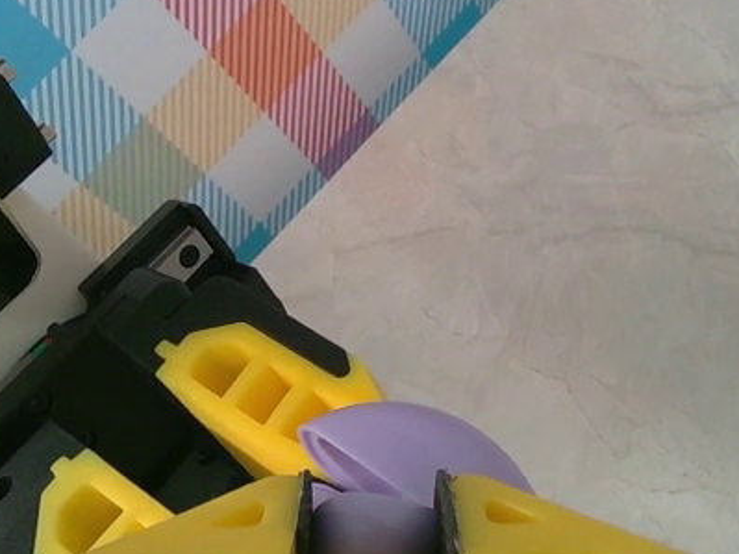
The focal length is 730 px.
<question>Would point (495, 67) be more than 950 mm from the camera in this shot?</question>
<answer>no</answer>
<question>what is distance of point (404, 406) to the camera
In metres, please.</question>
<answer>0.117 m, roughly.</answer>
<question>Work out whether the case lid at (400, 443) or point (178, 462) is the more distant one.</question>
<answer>Point (178, 462), by depth.</answer>
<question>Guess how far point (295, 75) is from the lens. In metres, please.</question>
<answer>0.741 m or so.</answer>
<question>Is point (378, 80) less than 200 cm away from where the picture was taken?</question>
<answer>yes</answer>
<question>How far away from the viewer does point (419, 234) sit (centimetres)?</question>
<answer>Approximately 61.5 cm.</answer>
